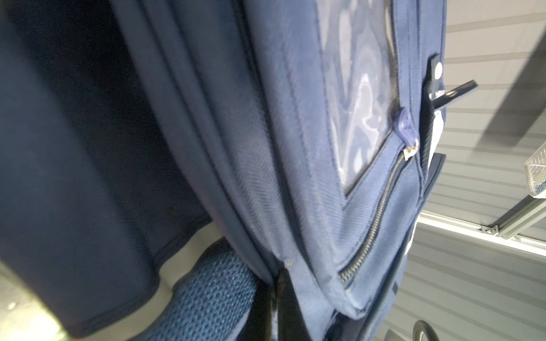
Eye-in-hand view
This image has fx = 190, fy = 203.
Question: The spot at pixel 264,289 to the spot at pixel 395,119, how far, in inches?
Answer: 5.4 in.

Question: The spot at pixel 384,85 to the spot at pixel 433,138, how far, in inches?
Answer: 4.4 in.

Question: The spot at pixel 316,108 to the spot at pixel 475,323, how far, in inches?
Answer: 35.5 in.

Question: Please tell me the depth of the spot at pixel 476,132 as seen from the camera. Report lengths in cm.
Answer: 45.4 cm.

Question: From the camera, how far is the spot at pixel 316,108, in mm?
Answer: 62 mm.

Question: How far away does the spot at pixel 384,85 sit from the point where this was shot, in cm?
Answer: 12.6 cm.

